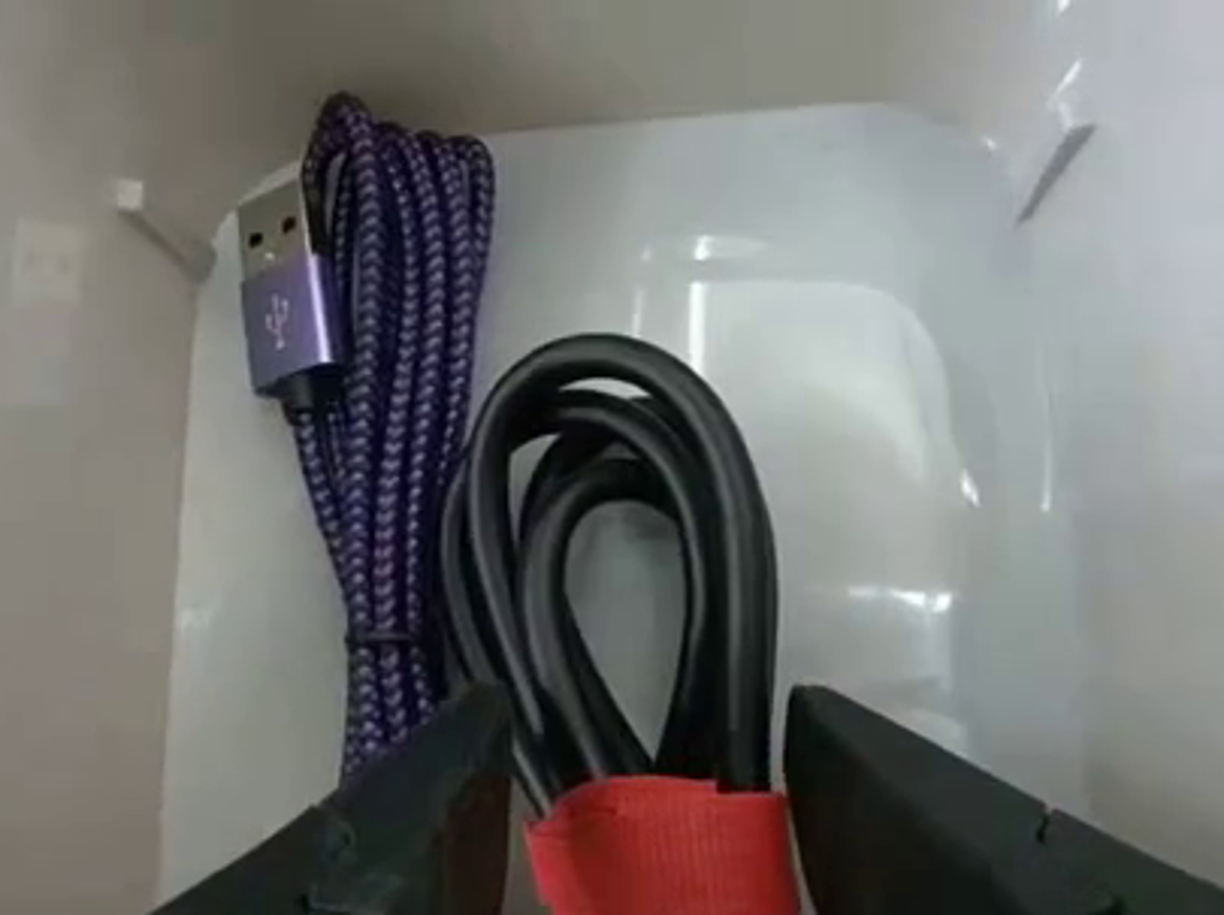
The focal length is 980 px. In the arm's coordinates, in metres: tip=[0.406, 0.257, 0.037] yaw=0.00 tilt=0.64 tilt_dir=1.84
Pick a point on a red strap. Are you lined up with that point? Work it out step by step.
Red strap: pixel (660, 856)
Where the gripper would land if lowered vertically: (657, 728)
Gap right in the picture ≈ 0.001 m
Gap up in the picture ≈ -0.014 m
Picture right, in the arm's axes = (cos(yaw), sin(yaw)) = (cos(0.00), sin(0.00)) = (1.000, 0.000)
Picture up, in the arm's axes = (-sin(yaw), cos(yaw)) = (0.000, 1.000)
Move = gap right * picture right + gap up * picture up = 0.001 * (1.000, 0.000) + (-0.014) * (0.000, 1.000) = (0.001, -0.014) m
New position = tip + move = (0.406, 0.257) + (0.001, -0.014) = (0.407, 0.243) m
Length of the move = sqrt(0.001^2 + (-0.014)^2) = 0.014 m
Lined up (within 0.02 m)? 0.014 < 0.02, so yes
